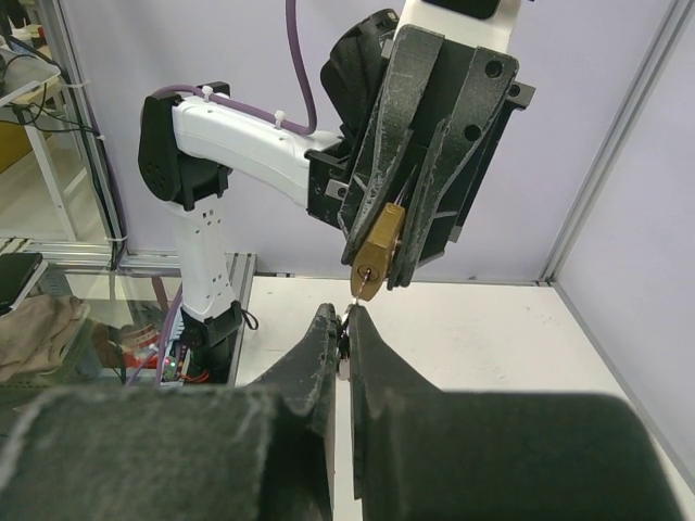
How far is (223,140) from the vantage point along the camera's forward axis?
407mm

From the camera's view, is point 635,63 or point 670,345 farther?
point 635,63

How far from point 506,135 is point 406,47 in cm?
72.2

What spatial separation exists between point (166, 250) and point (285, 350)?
399 mm

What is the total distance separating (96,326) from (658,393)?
3.936 ft

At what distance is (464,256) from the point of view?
1030 millimetres

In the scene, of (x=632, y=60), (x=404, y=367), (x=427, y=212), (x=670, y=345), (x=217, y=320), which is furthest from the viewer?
(x=632, y=60)

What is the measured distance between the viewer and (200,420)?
3.3 centimetres

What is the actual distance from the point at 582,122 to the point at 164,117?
0.78 metres

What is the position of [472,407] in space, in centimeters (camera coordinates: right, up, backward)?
(1.0, -1.2, -3.4)

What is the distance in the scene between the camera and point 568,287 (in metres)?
0.99

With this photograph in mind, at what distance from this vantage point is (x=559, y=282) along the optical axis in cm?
102.7

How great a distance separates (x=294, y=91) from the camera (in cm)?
75.9

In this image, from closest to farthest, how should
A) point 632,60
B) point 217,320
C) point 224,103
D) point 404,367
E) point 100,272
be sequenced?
point 404,367 < point 224,103 < point 217,320 < point 632,60 < point 100,272

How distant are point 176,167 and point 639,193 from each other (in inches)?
31.98

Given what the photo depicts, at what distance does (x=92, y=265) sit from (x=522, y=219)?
3.150ft

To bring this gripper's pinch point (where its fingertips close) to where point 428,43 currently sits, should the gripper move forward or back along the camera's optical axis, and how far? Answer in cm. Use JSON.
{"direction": "forward", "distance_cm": 4.6}

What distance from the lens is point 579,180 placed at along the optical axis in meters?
0.91

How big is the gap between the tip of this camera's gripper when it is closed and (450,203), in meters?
0.10

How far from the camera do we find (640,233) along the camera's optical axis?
0.79m

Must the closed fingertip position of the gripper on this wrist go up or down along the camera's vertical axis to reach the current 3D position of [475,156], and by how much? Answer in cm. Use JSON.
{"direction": "up", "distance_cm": 7.1}

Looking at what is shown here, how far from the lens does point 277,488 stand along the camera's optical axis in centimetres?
3.9

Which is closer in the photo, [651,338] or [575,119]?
[651,338]

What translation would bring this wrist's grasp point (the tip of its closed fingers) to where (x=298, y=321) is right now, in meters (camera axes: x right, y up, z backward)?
(-0.098, -0.096, -0.678)

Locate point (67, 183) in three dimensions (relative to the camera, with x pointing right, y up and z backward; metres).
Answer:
(-1.454, 0.411, -2.163)

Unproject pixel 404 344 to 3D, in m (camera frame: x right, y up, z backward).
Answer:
(0.106, -0.155, -0.808)

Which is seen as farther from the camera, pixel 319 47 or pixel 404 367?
pixel 319 47
